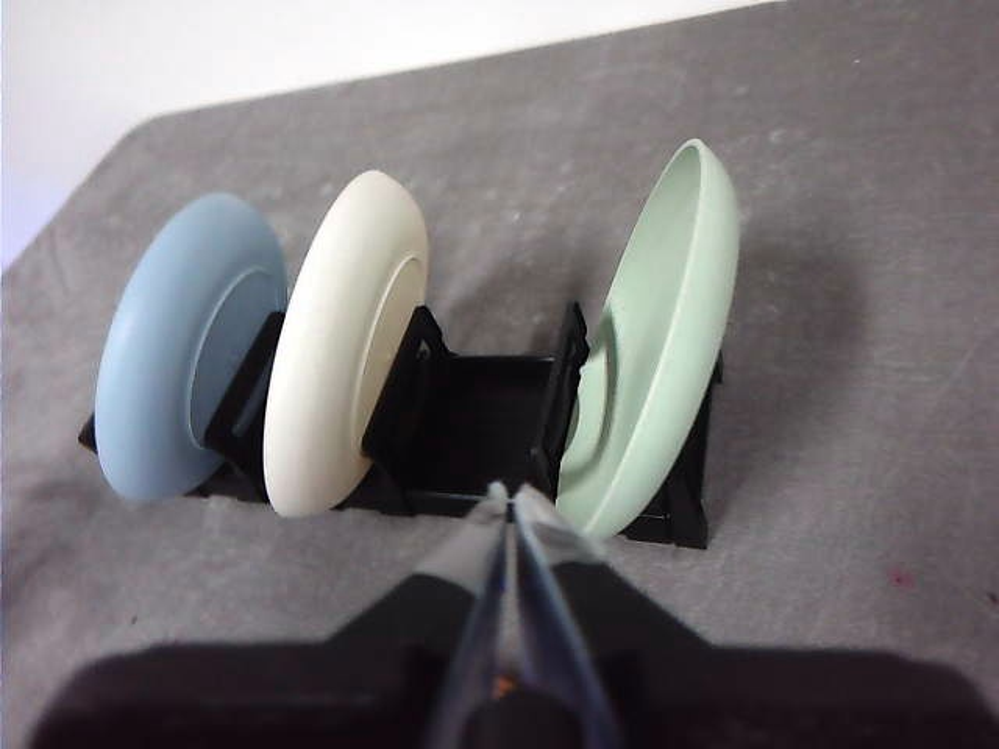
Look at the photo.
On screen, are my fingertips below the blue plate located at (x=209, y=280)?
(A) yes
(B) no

(A) yes

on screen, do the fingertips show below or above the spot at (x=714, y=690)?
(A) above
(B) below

(A) above

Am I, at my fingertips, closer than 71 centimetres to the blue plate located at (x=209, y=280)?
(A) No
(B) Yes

(B) Yes

